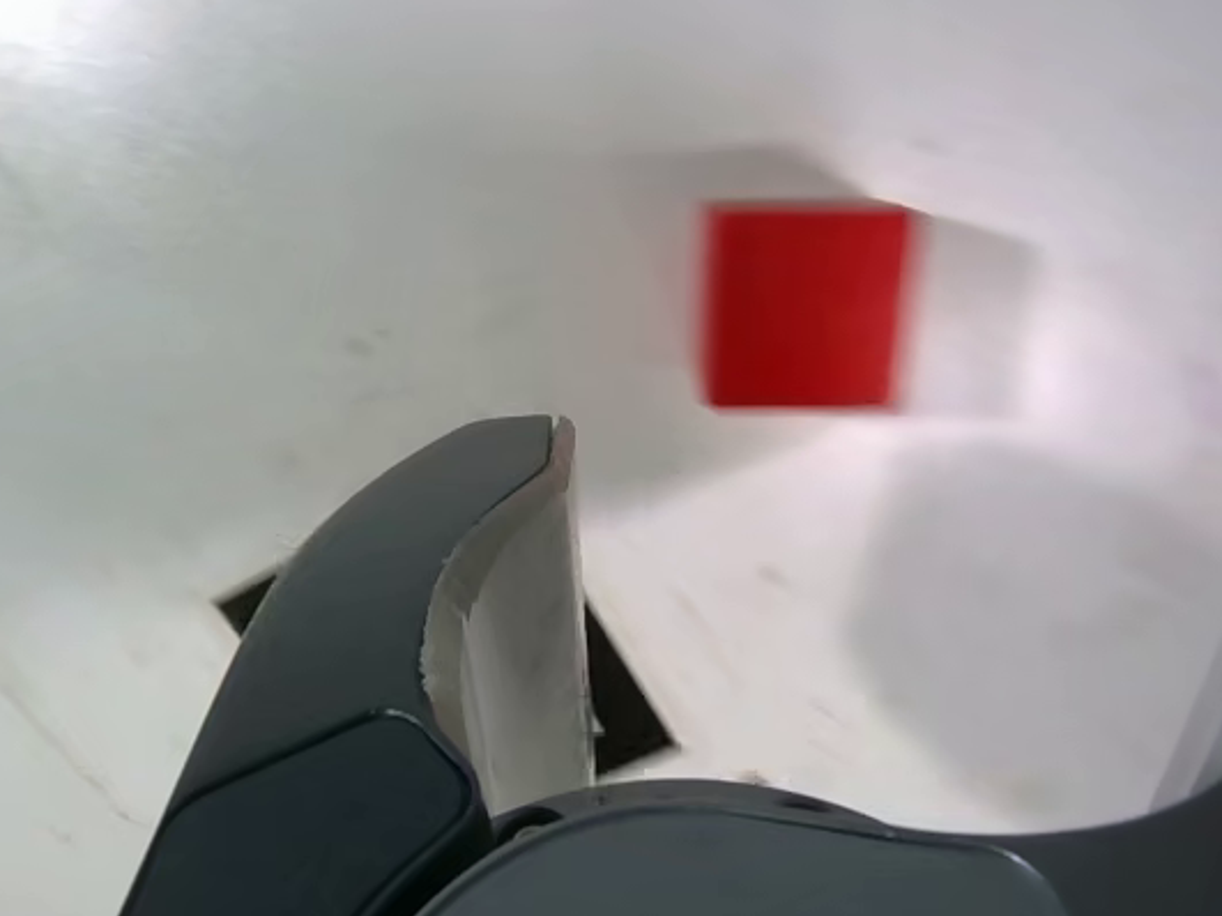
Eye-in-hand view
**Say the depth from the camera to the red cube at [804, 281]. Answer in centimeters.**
About 17.7 centimeters.

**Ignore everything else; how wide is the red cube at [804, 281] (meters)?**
roughly 0.039 meters

